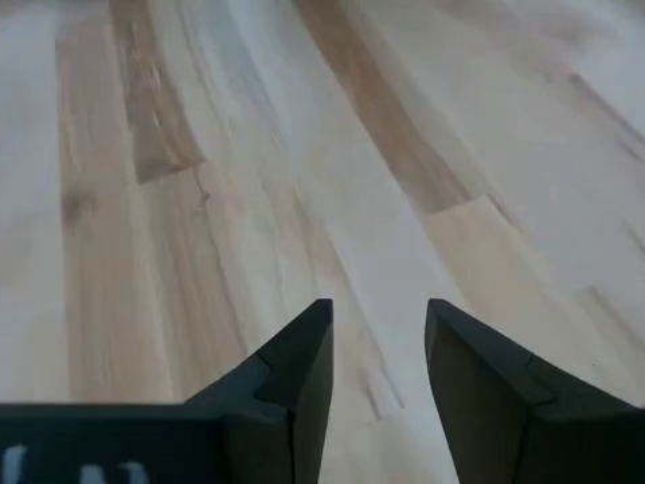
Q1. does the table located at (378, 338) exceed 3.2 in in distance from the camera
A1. Yep

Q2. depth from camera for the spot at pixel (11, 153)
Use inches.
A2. About 10.8 in

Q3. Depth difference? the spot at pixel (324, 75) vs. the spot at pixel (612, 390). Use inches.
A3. About 4.5 in

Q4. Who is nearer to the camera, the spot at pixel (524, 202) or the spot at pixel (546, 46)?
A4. The spot at pixel (524, 202)

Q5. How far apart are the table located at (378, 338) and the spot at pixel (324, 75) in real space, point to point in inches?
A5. About 6.8 in

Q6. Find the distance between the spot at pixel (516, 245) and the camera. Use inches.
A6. About 7.9 in

